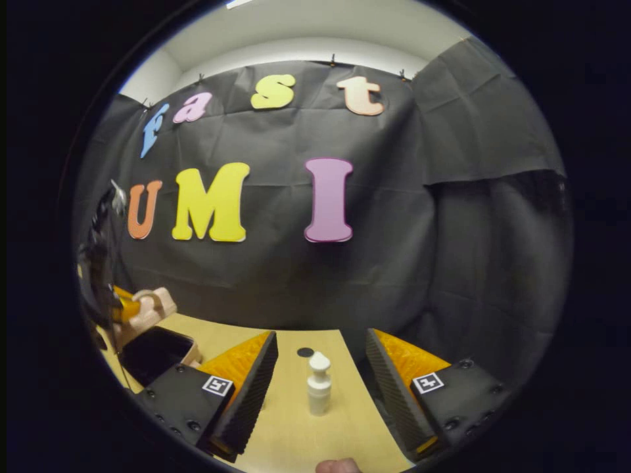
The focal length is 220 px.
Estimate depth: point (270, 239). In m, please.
The distance from the camera to point (270, 239) is 0.740m.
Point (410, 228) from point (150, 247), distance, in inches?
The segment joining point (410, 228) and point (150, 247) has a length of 41.9in.
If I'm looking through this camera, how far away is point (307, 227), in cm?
The camera is separated from point (307, 227) by 74.1cm.
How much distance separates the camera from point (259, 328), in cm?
The z-distance from the camera to point (259, 328) is 76.0cm.
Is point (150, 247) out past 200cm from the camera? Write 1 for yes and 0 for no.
0
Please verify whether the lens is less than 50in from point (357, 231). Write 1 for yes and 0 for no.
1
